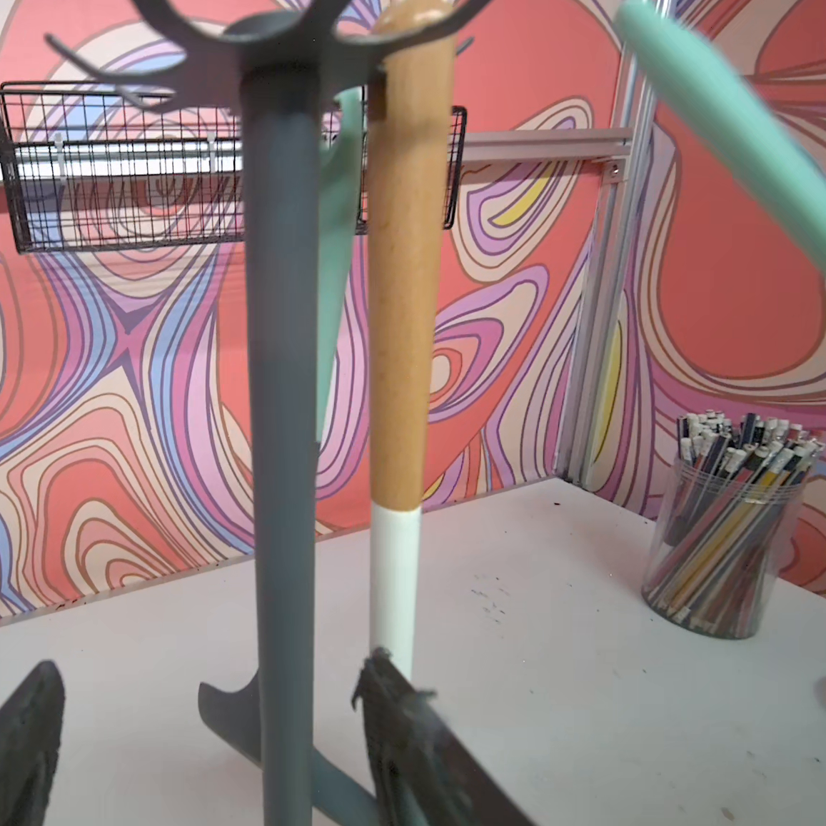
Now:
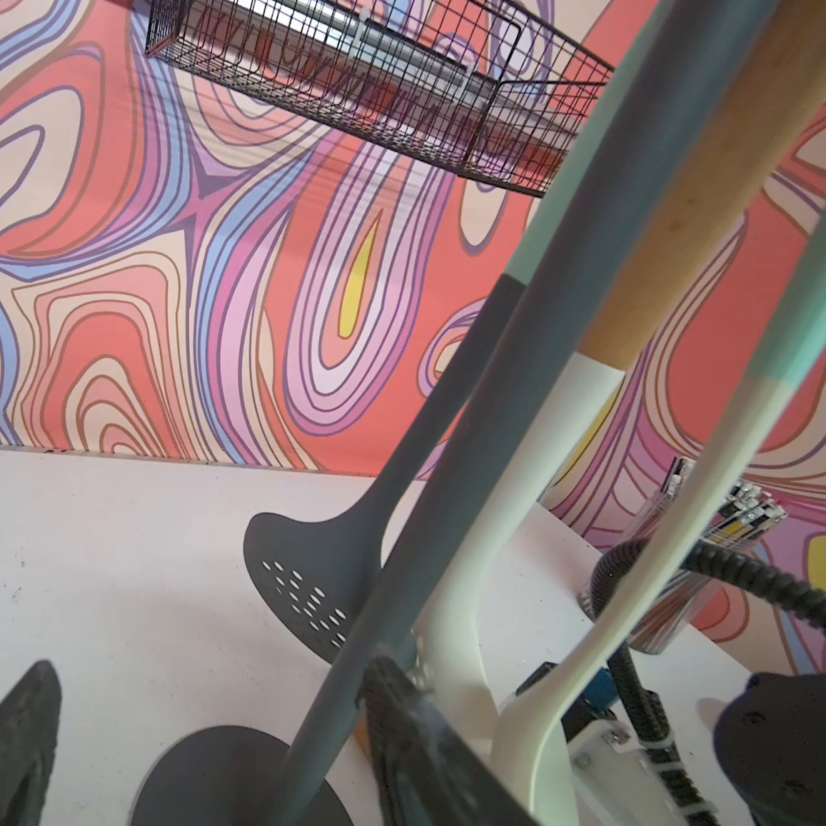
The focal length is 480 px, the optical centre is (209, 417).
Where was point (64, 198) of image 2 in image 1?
[6, 381]
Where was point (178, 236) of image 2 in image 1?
[118, 373]
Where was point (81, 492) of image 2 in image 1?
[91, 644]
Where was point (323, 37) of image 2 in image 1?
[182, 168]
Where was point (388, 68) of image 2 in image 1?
hidden
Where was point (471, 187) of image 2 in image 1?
hidden
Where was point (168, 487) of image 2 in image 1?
[177, 609]
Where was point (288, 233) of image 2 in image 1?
[219, 330]
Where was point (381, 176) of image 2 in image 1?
hidden
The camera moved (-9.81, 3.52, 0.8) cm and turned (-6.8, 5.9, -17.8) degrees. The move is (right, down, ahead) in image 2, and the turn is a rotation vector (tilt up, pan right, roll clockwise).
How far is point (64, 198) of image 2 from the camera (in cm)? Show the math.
Same point in image 1: (6, 381)
Lens distortion: small, but non-square pixels can throw off triangulation
Depth ~ 48.2 cm
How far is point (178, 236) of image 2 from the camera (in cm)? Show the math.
Same point in image 1: (118, 373)
Lens distortion: small, but non-square pixels can throw off triangulation
Depth ~ 53.2 cm
